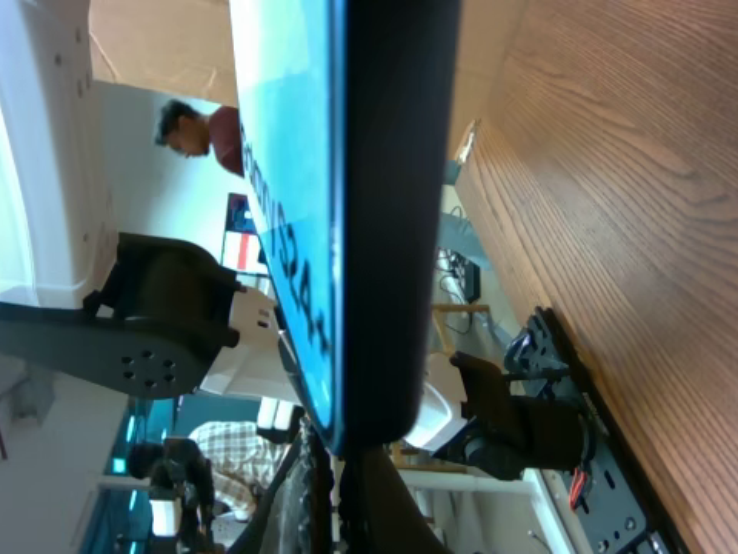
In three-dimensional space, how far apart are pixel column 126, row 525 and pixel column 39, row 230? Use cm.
They're about 413.6 cm apart.
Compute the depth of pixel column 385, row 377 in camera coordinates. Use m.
Roughly 0.042 m from the viewpoint.
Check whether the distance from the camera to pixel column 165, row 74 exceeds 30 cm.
Yes.
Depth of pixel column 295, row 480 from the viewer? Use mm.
Somewhere near 72 mm.
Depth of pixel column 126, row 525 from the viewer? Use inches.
Looks like 140.6 in.
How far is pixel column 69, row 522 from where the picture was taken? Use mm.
Somewhere near 3443 mm.
